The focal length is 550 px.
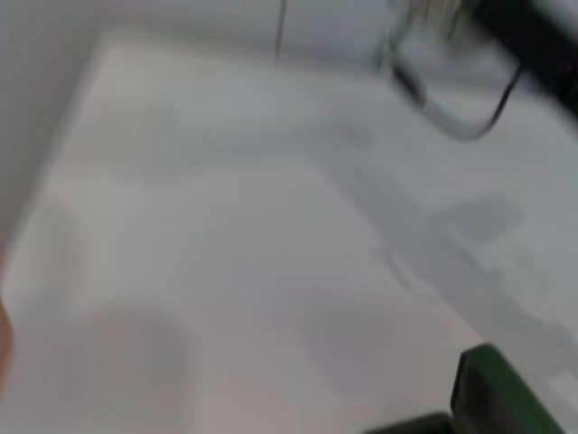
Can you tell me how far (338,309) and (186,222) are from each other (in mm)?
142

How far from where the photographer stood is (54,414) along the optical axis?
0.310 meters

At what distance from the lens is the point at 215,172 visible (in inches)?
19.74

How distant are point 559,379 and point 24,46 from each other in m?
0.572

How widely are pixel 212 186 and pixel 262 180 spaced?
0.048m

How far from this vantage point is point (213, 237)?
0.439m

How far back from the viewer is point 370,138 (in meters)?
0.596

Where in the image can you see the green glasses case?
[498, 394]

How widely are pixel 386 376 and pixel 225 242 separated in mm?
161

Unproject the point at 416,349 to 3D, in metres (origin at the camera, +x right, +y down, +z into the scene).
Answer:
(0.086, 0.093, 0.389)

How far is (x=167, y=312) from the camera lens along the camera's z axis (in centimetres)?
37.6

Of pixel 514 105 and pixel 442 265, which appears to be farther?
pixel 514 105

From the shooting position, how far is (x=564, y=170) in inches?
24.88

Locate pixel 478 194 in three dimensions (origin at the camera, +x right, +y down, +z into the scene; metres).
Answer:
(0.184, -0.024, 0.552)

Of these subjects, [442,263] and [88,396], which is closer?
[88,396]

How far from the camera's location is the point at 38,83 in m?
0.592

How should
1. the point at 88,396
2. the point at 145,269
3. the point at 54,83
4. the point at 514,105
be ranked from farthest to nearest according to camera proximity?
the point at 514,105
the point at 54,83
the point at 145,269
the point at 88,396

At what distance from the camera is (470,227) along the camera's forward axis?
0.509m
